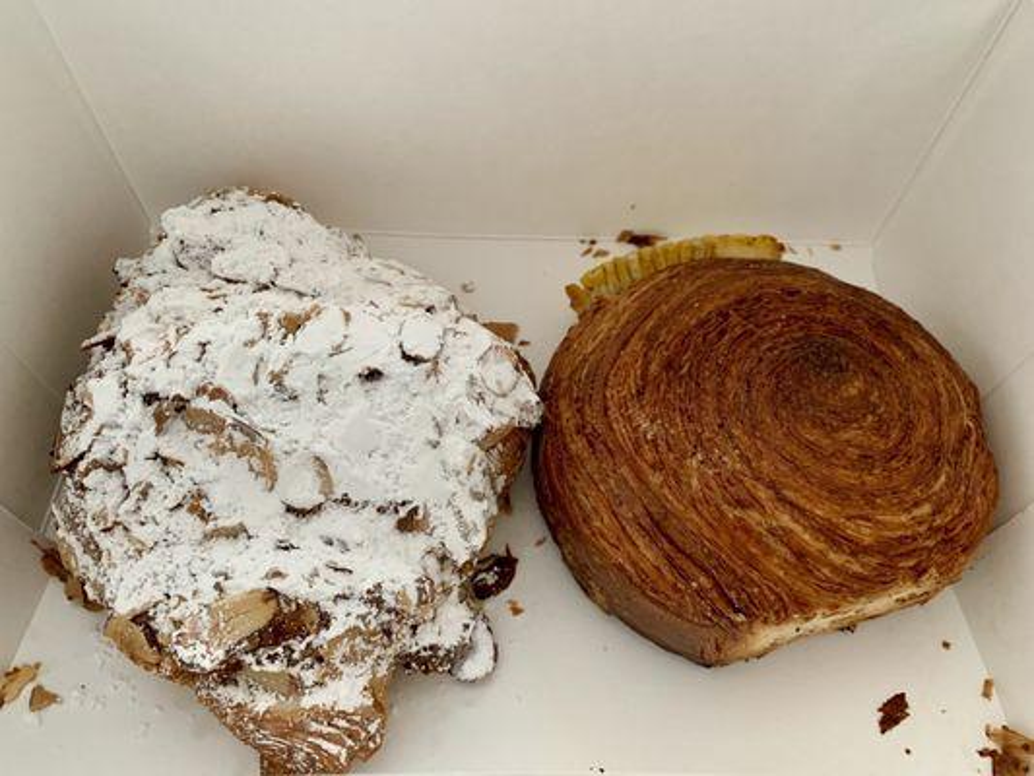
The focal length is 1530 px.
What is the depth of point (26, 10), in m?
0.376
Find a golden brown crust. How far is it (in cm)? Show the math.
Pixel: (757, 458)
Opposite edges: (540, 439), (994, 478)
Span in pixels = sqrt((994 - 540)^2 + (478 - 439)^2) = 456 px
Physical span ≈ 11.2 cm
Distance from the camera = focal length * physical span / span in pixels = 1530 * 11.2 / 456 = 37.6 cm
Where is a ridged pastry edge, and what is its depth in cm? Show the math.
Pixel: (662, 260)
Opposite edges: (565, 290), (775, 237)
Span in pixels = sqrt((775 - 565)^2 + (290 - 237)^2) = 217 px
Physical span ≈ 6.3 cm
Distance from the camera = focal length * physical span / span in pixels = 1530 * 6.3 / 217 = 44.4 cm
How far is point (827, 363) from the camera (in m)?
0.385
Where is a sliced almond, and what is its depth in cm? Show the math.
Pixel: (241, 615)
Opposite edges: (210, 635), (276, 596)
Span in pixels = sqrt((276 - 210)^2 + (635 - 596)^2) = 77 px
Physical span ≈ 1.7 cm
Distance from the camera = focal length * physical span / span in pixels = 1530 * 1.7 / 77 = 33.8 cm
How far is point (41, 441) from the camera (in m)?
0.391
